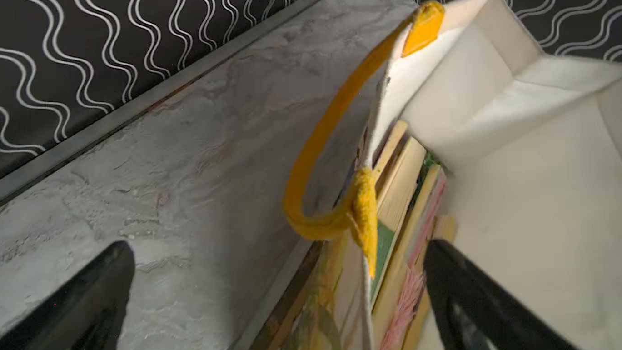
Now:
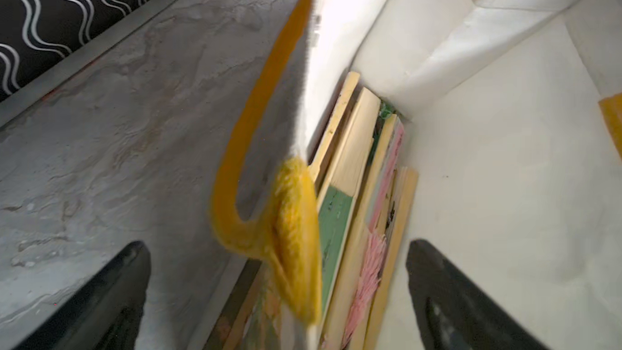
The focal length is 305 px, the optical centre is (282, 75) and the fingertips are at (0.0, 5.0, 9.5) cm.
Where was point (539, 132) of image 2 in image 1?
[571, 195]
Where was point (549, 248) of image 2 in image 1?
[576, 301]
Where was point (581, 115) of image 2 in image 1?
[607, 184]
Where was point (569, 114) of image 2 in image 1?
[598, 182]
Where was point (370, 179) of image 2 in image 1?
[411, 220]
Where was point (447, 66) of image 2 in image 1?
[491, 127]
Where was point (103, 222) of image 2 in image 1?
[186, 215]
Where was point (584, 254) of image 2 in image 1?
[607, 308]
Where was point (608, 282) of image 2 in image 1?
out of view
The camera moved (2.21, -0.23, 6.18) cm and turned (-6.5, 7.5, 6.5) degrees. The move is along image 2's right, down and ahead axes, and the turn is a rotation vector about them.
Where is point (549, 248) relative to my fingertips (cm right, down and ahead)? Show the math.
Match in image 1: (576, 301)
Lens distortion: small, but non-square pixels can throw off triangulation
Depth by eye ≈ 19.2 cm
Right of the camera ≈ 16.8 cm
Down from the camera ≈ 10.3 cm
Offset = (right, down, depth) - fingertips = (16.8, 10.3, 19.2) - (0.0, 5.0, 9.5) = (16.8, 5.3, 9.7) cm
Between the fingers? no
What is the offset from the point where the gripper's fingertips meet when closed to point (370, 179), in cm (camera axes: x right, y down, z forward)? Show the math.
Match in image 1: (411, 220)
Lens distortion: small, but non-square pixels can throw off triangulation
Depth by eye ≈ 32.4 cm
Right of the camera ≈ 9.4 cm
Down from the camera ≈ 10.4 cm
Offset = (right, down, depth) - fingertips = (9.4, 10.4, 32.4) - (0.0, 5.0, 9.5) = (9.4, 5.4, 22.9) cm
Between the fingers? no
